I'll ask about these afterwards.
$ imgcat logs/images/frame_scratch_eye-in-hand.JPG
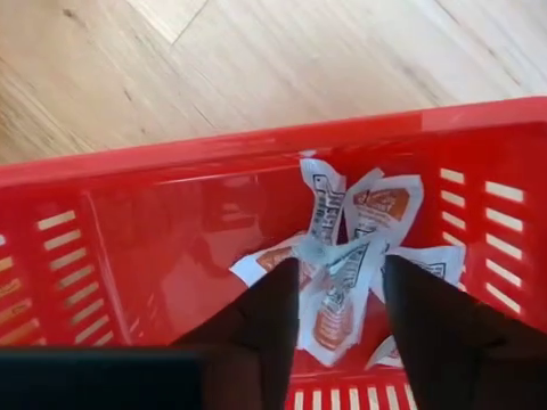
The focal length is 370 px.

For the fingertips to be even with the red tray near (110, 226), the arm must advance 1.2 inches.
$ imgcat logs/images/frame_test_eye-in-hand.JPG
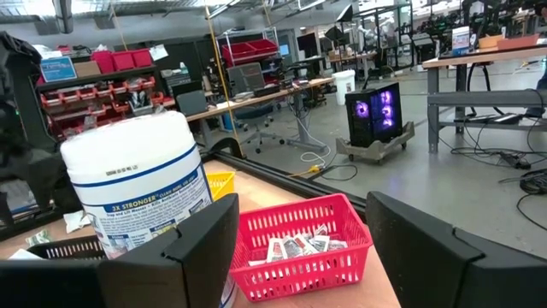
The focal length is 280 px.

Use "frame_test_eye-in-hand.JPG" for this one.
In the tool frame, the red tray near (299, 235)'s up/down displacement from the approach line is 6.4 inches down.
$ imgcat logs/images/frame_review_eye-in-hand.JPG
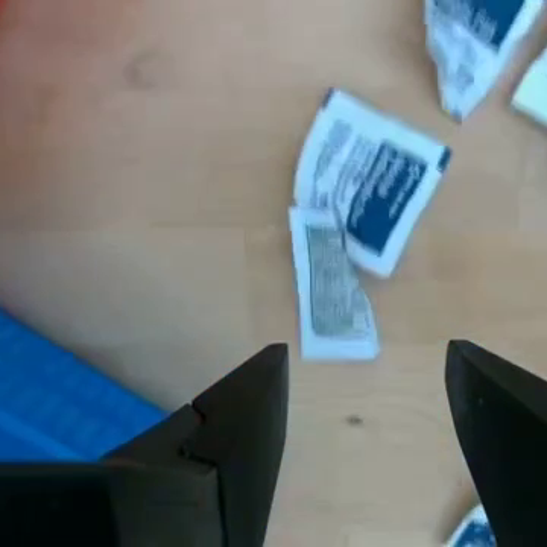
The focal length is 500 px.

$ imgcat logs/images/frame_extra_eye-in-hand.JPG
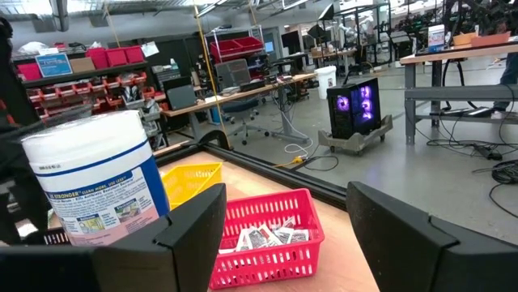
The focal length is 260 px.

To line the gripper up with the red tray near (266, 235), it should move 0.0 inches to the left and 7.3 inches down.
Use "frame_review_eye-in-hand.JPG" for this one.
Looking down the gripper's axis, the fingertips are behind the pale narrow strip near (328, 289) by 2.7 inches.
